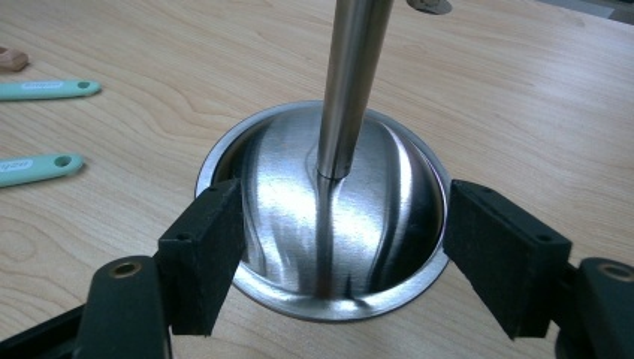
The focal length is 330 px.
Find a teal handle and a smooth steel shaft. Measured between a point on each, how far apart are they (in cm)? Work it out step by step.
Teal handle: pixel (23, 169), depth: about 16.9 cm
Smooth steel shaft: pixel (349, 71), depth: about 11.9 cm
Offset in the image plane: about 17.0 cm
Depth offset = 16.9 - 11.9 = 5.0 cm
Straight-line distance = sqrt(offset in the image plane^2 + depth offset^2) = sqrt(17.0^2 + 5.0^2) = 17.7 cm
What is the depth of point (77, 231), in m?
0.159
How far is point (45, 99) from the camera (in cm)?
21.4
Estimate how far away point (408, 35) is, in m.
0.300
